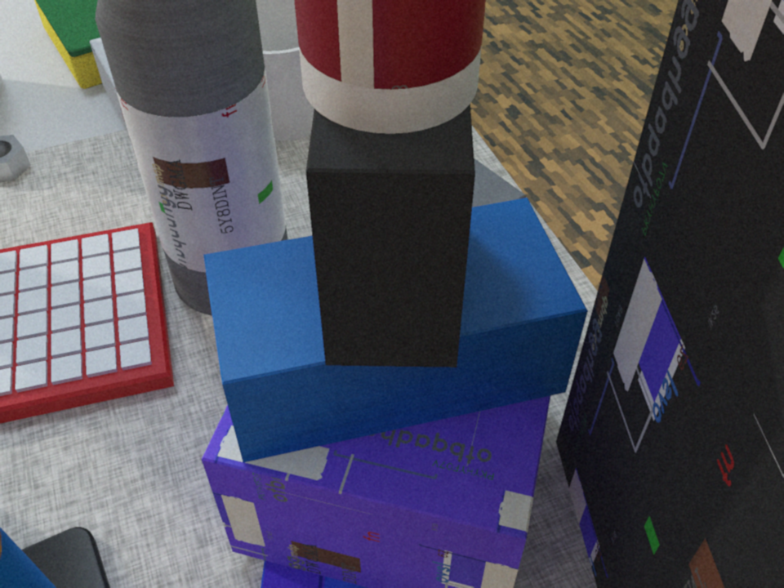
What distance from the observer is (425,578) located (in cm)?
36.4

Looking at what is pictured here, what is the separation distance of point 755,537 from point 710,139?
116 mm

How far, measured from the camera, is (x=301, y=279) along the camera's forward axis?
0.324 m

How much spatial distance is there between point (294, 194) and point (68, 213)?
0.512 ft

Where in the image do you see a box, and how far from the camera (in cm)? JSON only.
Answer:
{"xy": [391, 240], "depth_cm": 24.8}

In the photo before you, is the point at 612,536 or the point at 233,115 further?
the point at 233,115

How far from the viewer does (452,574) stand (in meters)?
0.353

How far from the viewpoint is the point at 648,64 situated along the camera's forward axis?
7.643 feet

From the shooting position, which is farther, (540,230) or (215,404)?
(215,404)

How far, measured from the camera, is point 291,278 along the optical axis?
32.5 cm

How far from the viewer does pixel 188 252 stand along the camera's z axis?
18.67 inches

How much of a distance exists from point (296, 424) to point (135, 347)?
19.0 centimetres

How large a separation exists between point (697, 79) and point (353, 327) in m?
0.133

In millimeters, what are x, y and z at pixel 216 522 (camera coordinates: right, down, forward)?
(-90, 116, 424)

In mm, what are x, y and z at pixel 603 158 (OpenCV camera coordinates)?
(522, -336, 2059)

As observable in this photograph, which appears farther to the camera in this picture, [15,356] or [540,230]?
[15,356]

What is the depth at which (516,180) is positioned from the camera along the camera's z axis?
2.003 metres

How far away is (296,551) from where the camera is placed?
1.247ft
